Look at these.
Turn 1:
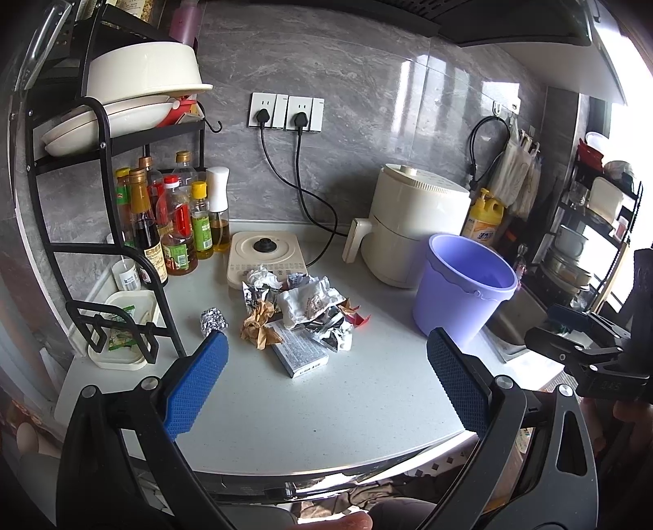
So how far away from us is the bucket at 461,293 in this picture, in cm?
35.5 centimetres
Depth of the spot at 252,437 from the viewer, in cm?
25.3 centimetres
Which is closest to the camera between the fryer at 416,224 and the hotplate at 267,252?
the fryer
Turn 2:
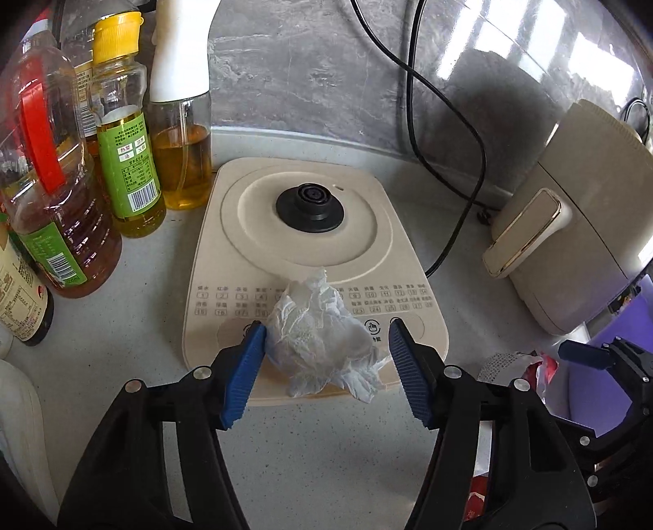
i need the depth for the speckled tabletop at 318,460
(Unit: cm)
11.2 centimetres
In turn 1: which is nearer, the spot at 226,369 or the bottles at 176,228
the spot at 226,369
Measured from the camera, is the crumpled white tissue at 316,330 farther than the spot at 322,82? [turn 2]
no
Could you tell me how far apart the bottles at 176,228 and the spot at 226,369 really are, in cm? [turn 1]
30.3 centimetres
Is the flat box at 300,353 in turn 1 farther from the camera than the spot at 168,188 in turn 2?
yes
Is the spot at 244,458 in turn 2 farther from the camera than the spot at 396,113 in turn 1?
no
